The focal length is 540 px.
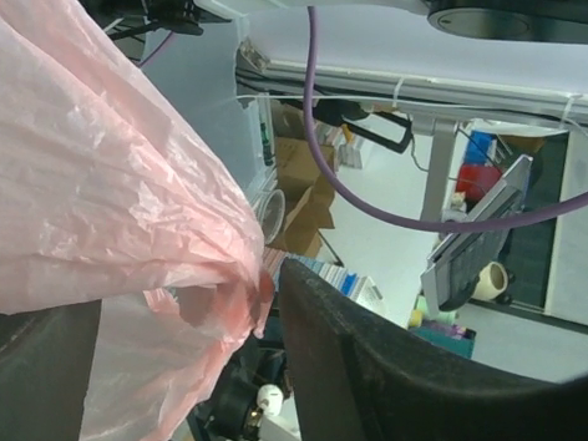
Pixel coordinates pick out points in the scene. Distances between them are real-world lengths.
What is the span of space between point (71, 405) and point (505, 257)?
131.72 inches

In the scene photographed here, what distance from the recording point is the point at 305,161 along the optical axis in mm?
2878

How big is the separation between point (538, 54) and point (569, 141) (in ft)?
11.273

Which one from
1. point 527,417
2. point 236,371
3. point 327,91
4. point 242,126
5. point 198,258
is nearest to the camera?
point 527,417

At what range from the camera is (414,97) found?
79.4 centimetres

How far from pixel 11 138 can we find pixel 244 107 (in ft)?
2.654

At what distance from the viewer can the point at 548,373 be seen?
9.107 feet

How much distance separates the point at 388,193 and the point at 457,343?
95.1cm

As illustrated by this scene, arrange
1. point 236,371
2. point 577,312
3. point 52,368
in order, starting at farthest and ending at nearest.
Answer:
point 577,312, point 236,371, point 52,368

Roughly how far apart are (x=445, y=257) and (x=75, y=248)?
664 mm

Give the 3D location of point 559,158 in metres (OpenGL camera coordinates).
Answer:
(1.671, 0.401, -3.779)

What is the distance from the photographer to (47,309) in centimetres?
9.8

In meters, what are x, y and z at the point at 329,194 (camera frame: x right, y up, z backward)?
(0.178, 0.141, -3.022)

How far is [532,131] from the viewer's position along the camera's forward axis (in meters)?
0.794

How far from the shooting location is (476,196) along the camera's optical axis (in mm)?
3513

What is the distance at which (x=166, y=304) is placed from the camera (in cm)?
13.5

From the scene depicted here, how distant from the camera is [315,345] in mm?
107

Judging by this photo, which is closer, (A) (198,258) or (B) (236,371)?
(A) (198,258)

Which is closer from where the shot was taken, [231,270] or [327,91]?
[231,270]

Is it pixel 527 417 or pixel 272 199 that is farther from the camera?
pixel 272 199

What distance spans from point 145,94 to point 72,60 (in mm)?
20

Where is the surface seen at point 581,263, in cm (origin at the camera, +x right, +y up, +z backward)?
(149.2, -22.3, -316.3)

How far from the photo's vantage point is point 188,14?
46.0cm
